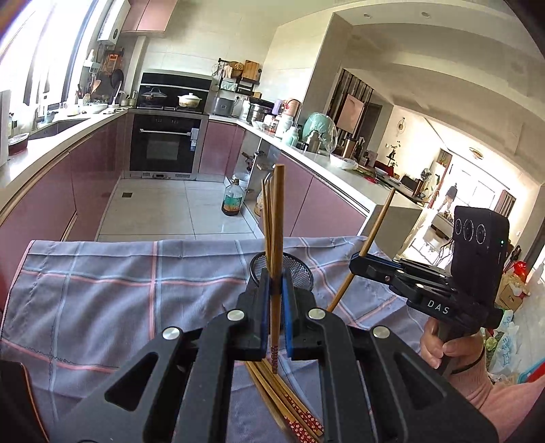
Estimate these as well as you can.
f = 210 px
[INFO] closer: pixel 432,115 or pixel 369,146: pixel 432,115
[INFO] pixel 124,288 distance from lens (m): 0.25
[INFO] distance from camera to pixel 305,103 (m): 1.67
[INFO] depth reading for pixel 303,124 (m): 1.77
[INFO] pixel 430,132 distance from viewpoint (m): 4.11
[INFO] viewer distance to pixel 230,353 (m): 0.06
